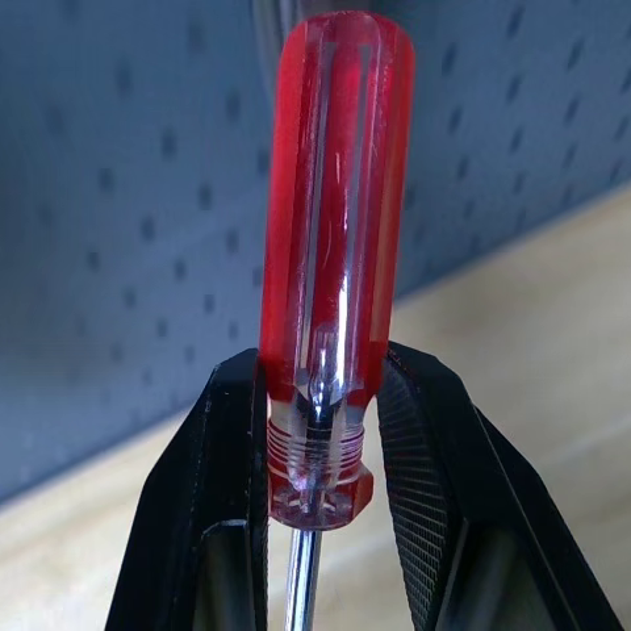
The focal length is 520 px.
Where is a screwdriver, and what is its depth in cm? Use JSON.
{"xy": [345, 86], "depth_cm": 7.8}
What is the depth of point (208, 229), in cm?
18.5
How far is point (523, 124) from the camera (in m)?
0.21
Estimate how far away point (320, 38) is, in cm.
7.9
